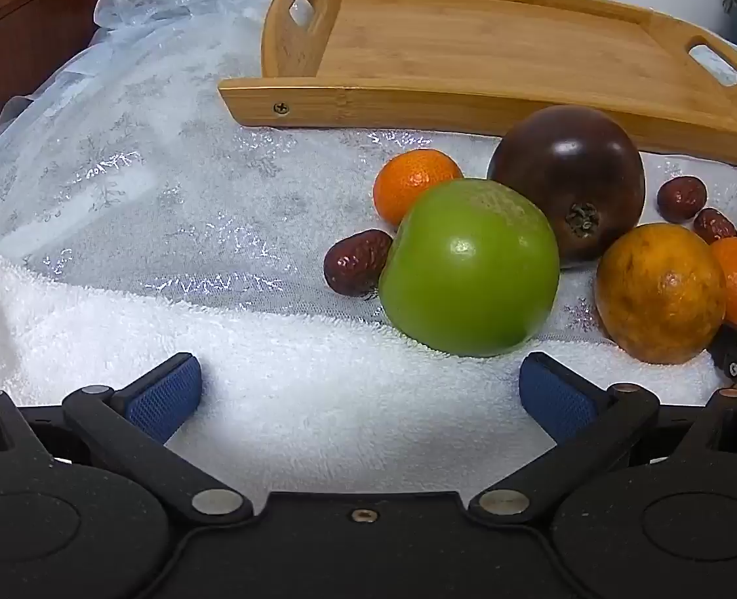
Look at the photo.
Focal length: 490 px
From the viewpoint of this shot, is the white towel seen at (39, 313) under 100 mm away?
A: Yes
B: No
Answer: B
Is the dark purple round fruit seen at (570, 178) at a shallower depth than the green apple seen at (469, 266)?
A: Yes
B: No
Answer: B
Which one is farther, camera-wise: the large dull orange seen at (659, 292) or the empty wooden tray seen at (497, 44)?
A: the large dull orange
B: the empty wooden tray
Answer: B
Any idea how far the dark purple round fruit seen at (570, 178) is from the white towel seen at (39, 313)?
A: 204 mm
B: 369 mm
C: 666 mm
Answer: A
